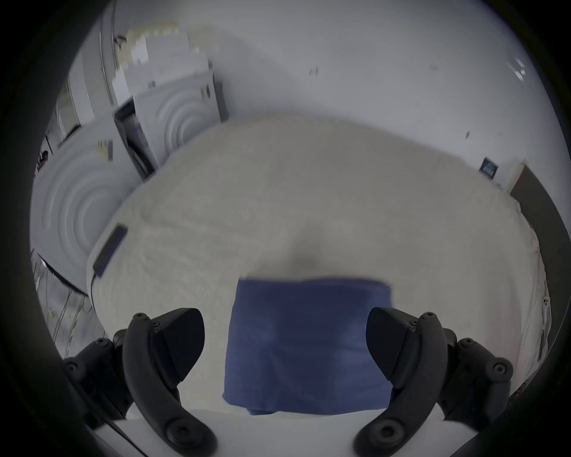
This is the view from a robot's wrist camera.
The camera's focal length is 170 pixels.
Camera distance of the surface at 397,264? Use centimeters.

26.6cm.

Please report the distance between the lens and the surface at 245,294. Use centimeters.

Depth: 20.8cm.

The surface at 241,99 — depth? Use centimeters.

The surface at 241,99 sits about 89.2cm away.

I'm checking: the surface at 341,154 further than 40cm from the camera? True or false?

True.

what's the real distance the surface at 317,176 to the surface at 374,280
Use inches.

Roughly 11.2in in a straight line.

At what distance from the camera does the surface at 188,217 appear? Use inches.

About 14.0in.

